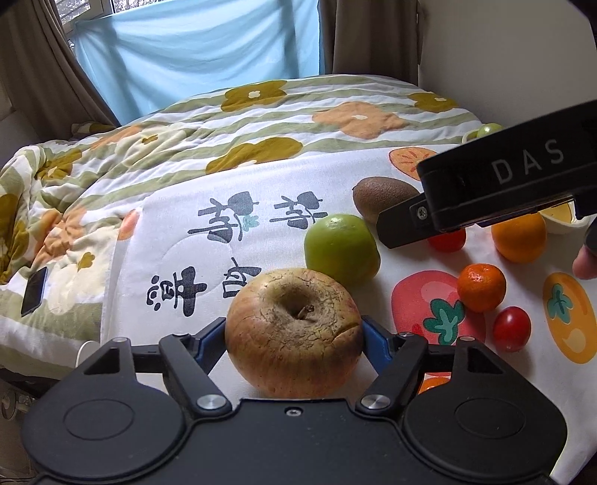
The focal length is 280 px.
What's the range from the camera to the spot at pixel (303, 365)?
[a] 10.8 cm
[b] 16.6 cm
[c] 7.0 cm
a
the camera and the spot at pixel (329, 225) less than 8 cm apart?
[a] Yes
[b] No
b
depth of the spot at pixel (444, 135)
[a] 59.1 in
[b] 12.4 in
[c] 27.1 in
c
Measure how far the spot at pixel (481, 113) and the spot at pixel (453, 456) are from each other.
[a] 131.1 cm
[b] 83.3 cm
a
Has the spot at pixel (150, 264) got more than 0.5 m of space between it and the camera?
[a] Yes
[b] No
b
